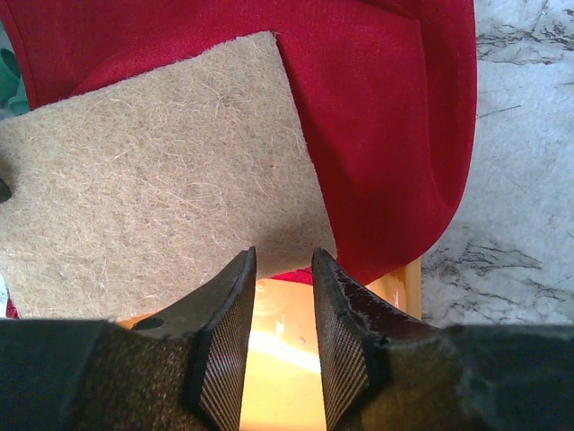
Input: Find the distance between pixel (x=271, y=383) and pixel (x=30, y=145). Report lengths in inches.
Output: 7.2 inches
Input: Where along the depth axis is pixel (x=456, y=139), counting from the camera in inches?
Output: 5.7 inches
Input: Checking: how far is pixel (x=30, y=145) from my camera right now in inches?
Output: 6.1 inches
